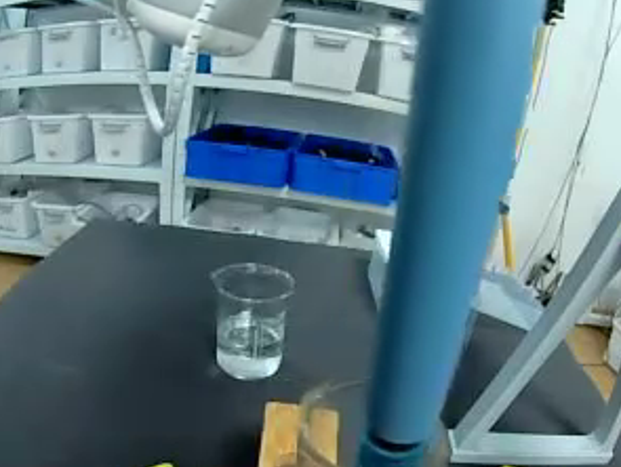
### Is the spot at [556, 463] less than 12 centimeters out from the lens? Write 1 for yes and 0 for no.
0

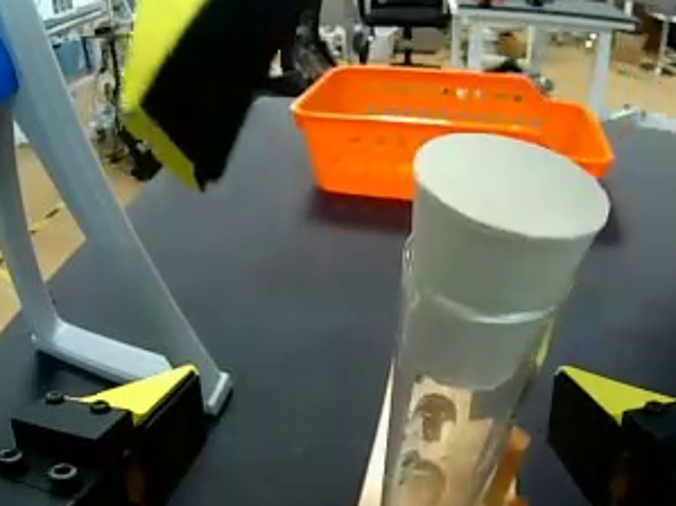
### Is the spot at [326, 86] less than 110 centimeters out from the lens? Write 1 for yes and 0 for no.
1

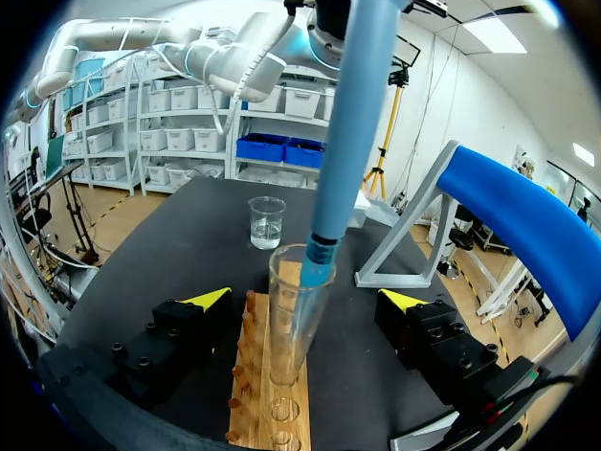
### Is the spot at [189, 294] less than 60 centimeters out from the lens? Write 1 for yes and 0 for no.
1

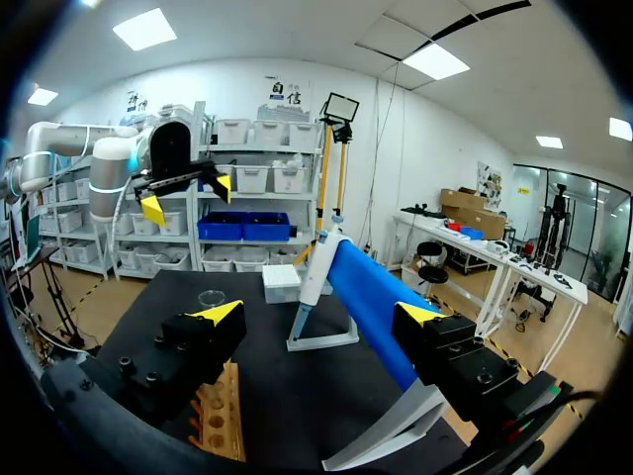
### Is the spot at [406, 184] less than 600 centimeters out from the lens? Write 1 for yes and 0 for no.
1

